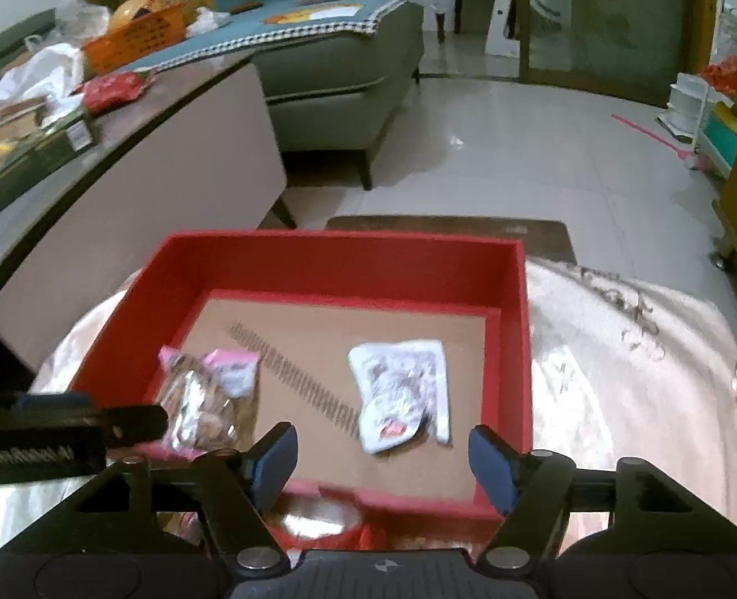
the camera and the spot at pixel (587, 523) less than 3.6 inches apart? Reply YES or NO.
NO
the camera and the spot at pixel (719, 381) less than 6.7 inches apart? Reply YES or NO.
NO
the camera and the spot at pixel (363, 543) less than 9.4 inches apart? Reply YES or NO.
YES
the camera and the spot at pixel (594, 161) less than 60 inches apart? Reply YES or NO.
YES
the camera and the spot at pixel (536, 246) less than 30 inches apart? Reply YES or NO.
YES
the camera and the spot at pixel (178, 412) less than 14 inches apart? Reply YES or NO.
YES
